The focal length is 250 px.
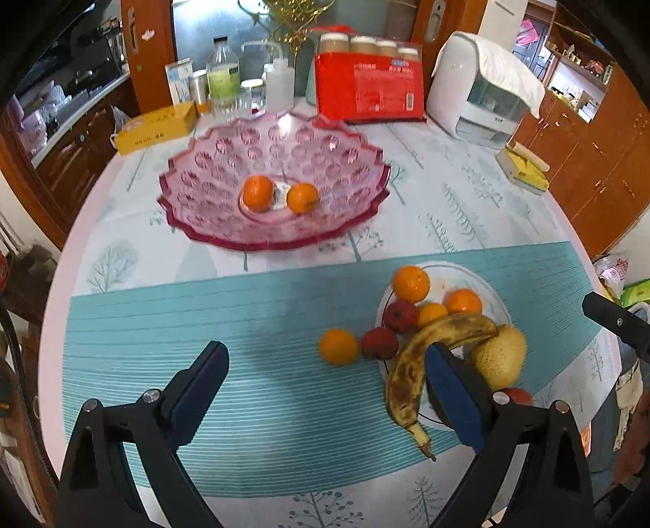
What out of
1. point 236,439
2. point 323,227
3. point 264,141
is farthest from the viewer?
point 264,141

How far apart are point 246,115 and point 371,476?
630mm

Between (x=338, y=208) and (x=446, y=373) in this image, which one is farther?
(x=338, y=208)

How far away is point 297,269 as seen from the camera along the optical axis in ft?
0.898

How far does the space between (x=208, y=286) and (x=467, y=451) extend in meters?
0.337

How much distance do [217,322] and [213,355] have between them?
153mm

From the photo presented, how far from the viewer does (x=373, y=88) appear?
15.54 inches

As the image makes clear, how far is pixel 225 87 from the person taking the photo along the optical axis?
387 millimetres

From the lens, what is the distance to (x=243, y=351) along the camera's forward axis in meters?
0.224

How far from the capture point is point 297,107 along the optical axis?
48.5cm

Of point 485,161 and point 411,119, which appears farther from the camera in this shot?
point 411,119

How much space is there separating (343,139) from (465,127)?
0.393 metres

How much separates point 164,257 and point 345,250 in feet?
0.733

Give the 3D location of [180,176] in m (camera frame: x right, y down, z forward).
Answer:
(-0.179, -0.125, 0.260)

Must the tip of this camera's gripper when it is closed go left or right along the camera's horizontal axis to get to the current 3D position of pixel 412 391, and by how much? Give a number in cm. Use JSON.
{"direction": "right", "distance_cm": 7.8}

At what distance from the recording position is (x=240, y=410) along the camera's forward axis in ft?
0.643

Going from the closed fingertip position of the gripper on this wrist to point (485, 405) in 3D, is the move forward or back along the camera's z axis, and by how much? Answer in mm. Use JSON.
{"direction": "back", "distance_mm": 69}

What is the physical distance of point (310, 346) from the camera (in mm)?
234

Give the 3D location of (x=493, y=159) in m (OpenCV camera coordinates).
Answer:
(0.446, -0.305, 0.492)

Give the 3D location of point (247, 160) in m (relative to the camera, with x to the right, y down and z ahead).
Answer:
(-0.114, -0.174, 0.336)

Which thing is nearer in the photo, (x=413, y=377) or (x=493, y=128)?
(x=413, y=377)

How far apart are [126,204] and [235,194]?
200mm

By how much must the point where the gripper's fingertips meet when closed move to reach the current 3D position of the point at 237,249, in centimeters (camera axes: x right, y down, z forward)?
(-7.1, -5.7, 6.7)

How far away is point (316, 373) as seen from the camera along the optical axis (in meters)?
0.222

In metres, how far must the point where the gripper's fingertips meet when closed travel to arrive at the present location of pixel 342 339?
0.085

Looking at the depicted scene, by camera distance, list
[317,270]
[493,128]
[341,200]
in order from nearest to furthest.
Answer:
[317,270] → [341,200] → [493,128]

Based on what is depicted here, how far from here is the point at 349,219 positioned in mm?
227
